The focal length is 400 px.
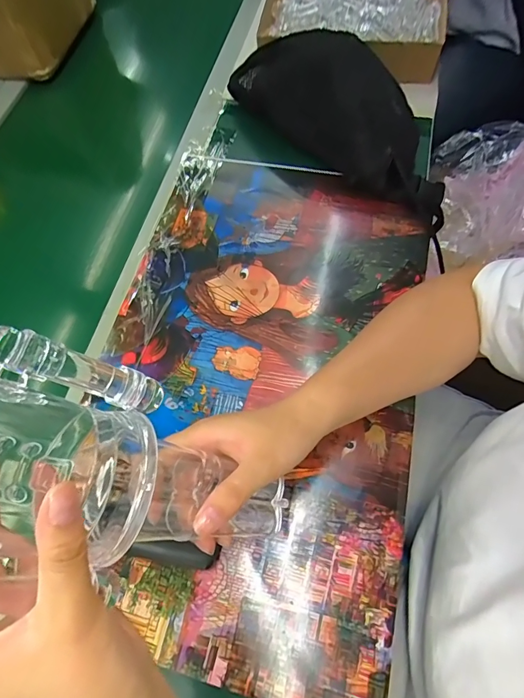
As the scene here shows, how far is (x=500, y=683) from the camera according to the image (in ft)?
0.791

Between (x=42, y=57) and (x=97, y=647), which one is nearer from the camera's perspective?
(x=97, y=647)

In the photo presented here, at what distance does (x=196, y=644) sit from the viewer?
32.2 cm

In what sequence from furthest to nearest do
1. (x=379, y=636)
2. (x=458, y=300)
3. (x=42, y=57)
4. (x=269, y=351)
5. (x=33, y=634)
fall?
(x=42, y=57) > (x=269, y=351) > (x=458, y=300) > (x=379, y=636) > (x=33, y=634)

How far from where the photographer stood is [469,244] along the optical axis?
0.653 meters

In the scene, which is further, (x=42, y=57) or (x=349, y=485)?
(x=42, y=57)

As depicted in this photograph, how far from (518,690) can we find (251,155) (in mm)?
603

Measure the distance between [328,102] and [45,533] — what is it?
532 mm

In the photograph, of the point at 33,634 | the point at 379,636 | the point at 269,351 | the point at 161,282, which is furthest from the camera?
the point at 161,282

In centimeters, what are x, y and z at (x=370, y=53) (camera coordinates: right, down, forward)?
(13.3, -36.3, 49.6)

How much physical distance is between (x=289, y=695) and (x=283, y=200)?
19.34 inches

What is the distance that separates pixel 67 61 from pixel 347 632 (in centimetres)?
90.9

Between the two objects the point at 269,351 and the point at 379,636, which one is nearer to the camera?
the point at 379,636

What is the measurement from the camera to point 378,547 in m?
0.339

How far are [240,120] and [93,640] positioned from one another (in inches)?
23.94

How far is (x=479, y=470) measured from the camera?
1.075ft

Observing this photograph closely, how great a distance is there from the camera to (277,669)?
0.309 m

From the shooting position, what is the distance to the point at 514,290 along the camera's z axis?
12.94 inches

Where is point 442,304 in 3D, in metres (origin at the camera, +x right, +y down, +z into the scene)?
(0.157, -0.039, 0.353)

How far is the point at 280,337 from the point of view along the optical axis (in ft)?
1.405

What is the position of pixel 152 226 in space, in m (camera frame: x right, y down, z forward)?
(-0.139, -0.156, 0.512)

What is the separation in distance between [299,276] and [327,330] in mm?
78

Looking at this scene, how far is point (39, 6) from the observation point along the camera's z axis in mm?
581
